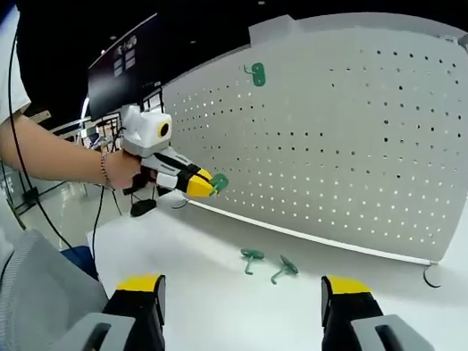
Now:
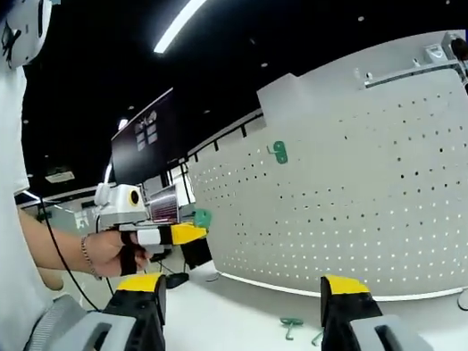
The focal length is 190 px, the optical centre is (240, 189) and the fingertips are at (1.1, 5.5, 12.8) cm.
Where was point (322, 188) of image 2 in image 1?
[299, 129]
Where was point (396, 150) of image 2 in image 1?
[384, 111]
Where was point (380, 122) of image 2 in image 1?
[372, 78]
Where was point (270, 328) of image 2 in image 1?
[231, 260]
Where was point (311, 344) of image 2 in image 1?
[271, 282]
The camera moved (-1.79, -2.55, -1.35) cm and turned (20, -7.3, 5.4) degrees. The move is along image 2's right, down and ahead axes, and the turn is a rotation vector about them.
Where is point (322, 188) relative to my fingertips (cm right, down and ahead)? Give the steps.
In image 1: (299, 129)
Lens distortion: too large to triangulate
Depth ≈ 30.5 cm
Right of the camera ≈ 14.2 cm
Down from the camera ≈ -0.2 cm
From the fingertips = (right, down, depth) − fingertips = (14.2, -0.2, 30.5) − (1.1, 5.5, 12.8) = (13.1, -5.7, 17.7) cm
Is that point where the fingertips would close? no
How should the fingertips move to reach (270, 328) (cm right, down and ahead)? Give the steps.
In image 1: (231, 260)
Lens distortion: too large to triangulate
Depth ≈ 28.4 cm
Right of the camera ≈ 5.6 cm
Down from the camera ≈ 26.2 cm
From the fingertips = (right, down, depth) − fingertips = (5.6, 26.2, 28.4) − (1.1, 5.5, 12.8) = (4.5, 20.7, 15.6) cm
Is that point where the fingertips would close? no
